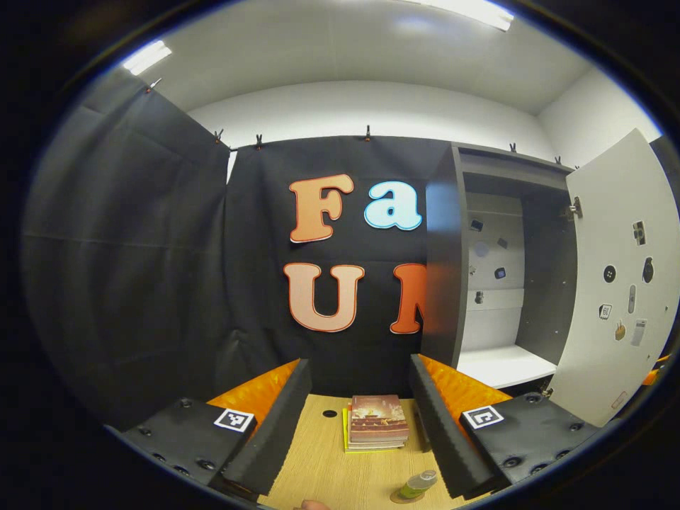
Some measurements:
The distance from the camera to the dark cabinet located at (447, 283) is 19.2 inches.
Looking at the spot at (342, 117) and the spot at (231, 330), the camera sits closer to the spot at (231, 330).
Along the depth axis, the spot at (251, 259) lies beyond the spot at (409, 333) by 7.1 inches.
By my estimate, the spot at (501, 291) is 24.2 inches from the camera.
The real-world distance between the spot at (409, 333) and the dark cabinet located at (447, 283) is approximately 16.2 inches.
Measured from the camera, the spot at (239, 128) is 47.2 inches away.
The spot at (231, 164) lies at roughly 40.2 inches from the camera.
